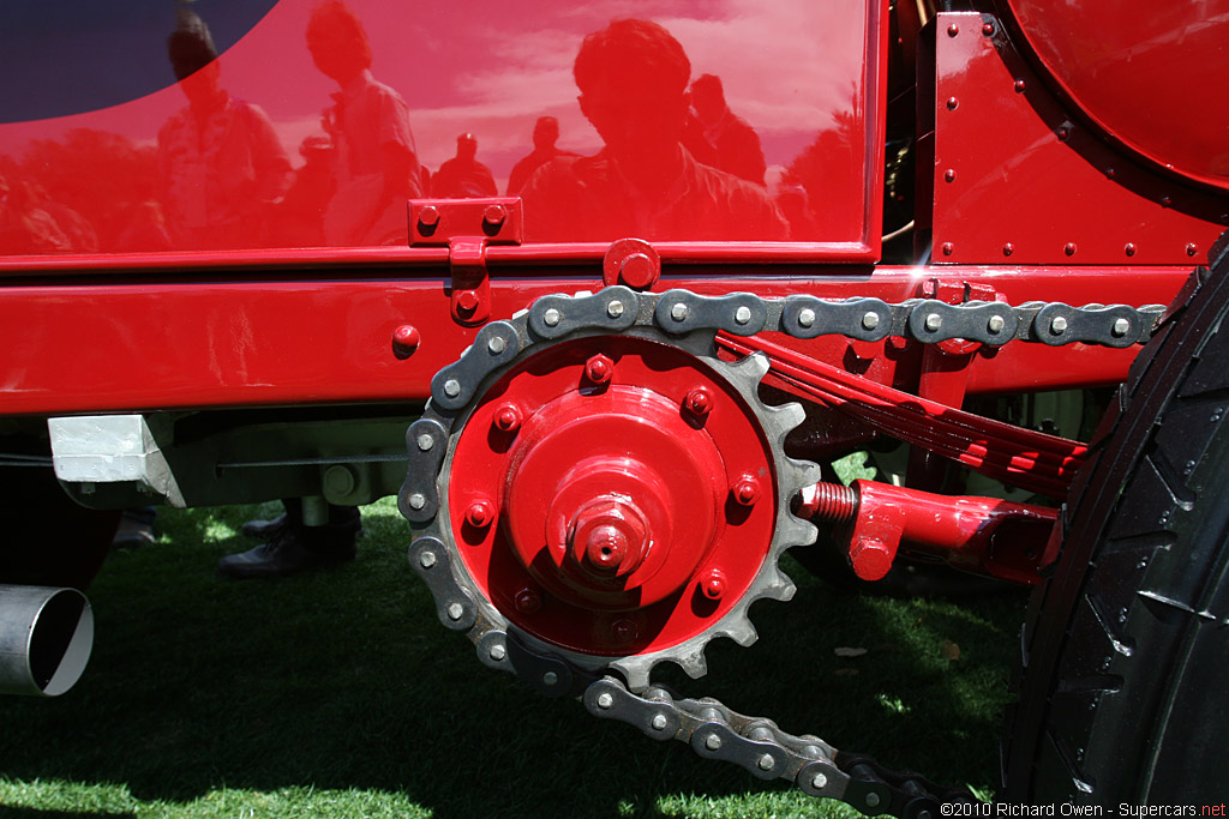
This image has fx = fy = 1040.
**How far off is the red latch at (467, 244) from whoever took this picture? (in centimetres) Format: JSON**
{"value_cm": 64.5}

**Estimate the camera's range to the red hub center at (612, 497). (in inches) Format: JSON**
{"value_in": 24.3}

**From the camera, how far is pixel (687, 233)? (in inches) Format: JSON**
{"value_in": 26.0}

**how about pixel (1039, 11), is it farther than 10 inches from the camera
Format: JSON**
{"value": true}

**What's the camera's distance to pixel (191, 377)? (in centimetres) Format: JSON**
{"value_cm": 65.6}

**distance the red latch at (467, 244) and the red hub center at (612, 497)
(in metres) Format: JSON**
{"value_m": 0.182}

